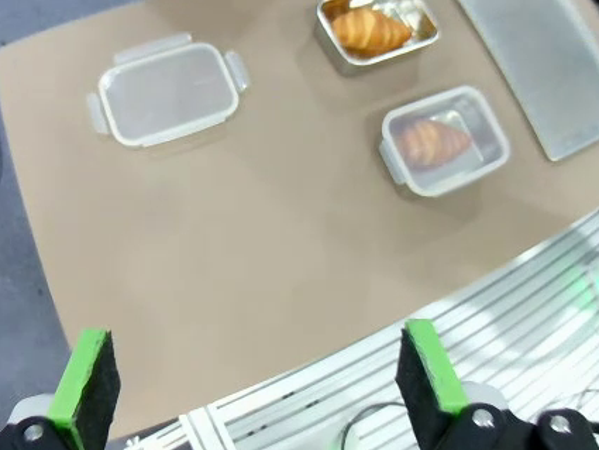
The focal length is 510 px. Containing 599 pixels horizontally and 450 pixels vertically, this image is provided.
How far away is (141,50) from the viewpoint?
0.699 meters

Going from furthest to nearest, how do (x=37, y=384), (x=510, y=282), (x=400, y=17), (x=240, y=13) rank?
(x=37, y=384)
(x=510, y=282)
(x=400, y=17)
(x=240, y=13)

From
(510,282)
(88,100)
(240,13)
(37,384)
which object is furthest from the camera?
(37,384)

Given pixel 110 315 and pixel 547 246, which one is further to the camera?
pixel 547 246

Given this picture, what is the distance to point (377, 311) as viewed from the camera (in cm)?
69.3

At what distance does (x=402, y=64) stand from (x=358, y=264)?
0.340 meters

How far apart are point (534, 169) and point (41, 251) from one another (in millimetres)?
777

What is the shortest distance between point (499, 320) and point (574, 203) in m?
0.249

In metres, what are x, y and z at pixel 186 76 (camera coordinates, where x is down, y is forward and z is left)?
(-0.214, 0.706, 0.162)

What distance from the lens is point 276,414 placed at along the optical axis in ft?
2.509

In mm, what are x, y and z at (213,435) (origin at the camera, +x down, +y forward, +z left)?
(326, 739, 128)

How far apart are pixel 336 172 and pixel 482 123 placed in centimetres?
24.9

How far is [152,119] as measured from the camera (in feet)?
2.236

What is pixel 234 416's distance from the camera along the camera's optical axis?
0.752 m

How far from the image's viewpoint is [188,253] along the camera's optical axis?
657 millimetres

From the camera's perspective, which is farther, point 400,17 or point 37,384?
point 37,384

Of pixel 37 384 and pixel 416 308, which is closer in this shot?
pixel 416 308

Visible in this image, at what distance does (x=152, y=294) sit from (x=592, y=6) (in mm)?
1093

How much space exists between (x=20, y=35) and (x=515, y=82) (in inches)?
63.98

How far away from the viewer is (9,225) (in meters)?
1.433

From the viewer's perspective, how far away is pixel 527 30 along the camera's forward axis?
2.901 feet

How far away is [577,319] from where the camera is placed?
3.019 feet

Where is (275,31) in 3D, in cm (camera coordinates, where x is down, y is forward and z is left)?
(-30.2, 76.1, 3.5)
